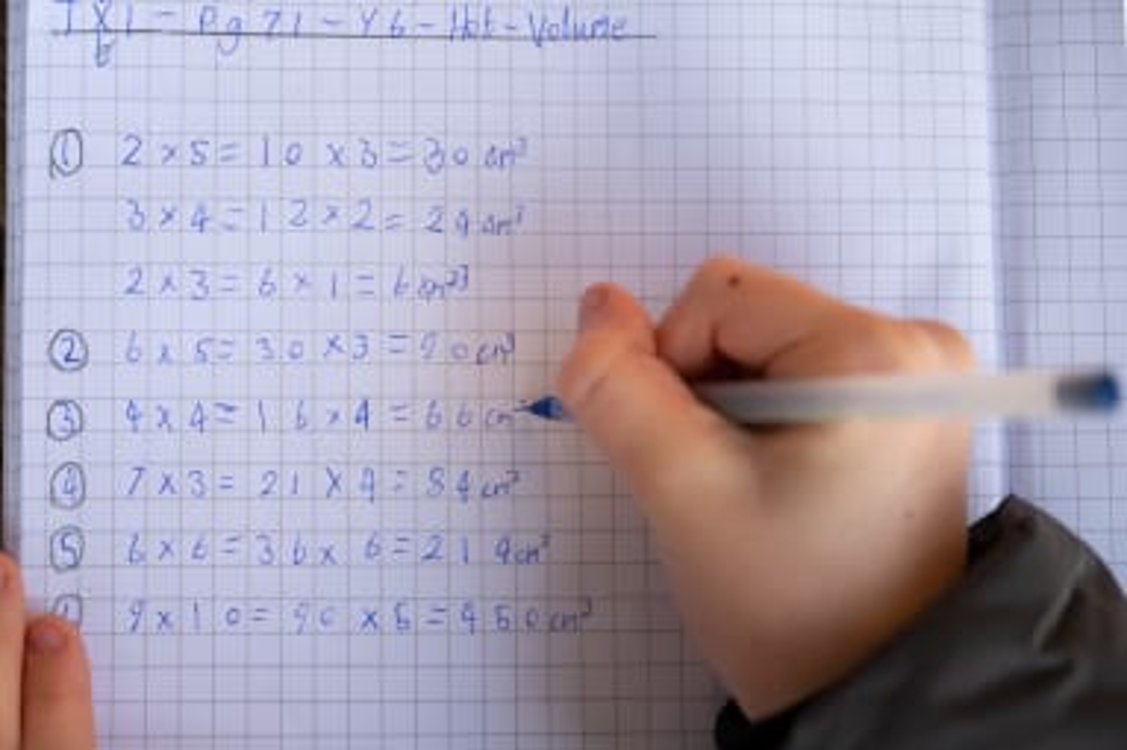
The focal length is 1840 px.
The true width of the pen barrel is 0.7 centimeters.
